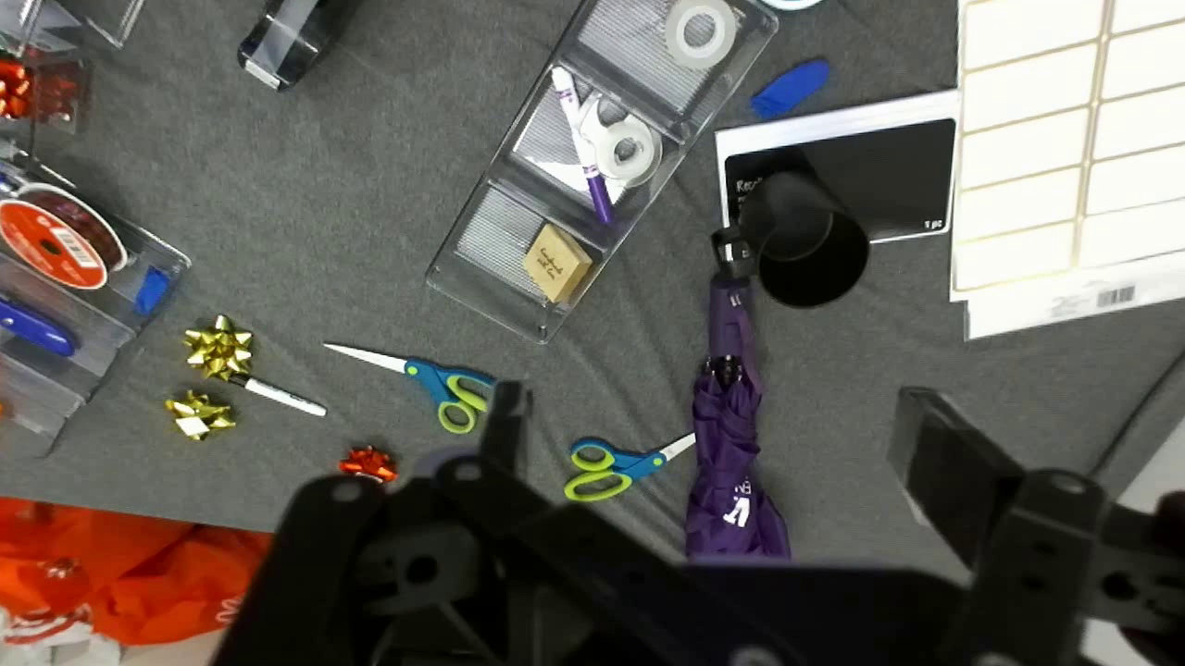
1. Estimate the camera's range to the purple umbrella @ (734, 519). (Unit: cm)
Looks like 73.8 cm.
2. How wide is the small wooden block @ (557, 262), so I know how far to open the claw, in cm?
Probably around 5.6 cm.
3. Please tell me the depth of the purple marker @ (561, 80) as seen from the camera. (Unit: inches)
Estimated at 22.0 in.
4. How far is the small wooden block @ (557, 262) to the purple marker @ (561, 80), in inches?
Roughly 6.0 in.
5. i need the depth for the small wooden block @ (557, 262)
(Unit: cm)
The camera is 60.6 cm from the small wooden block @ (557, 262).
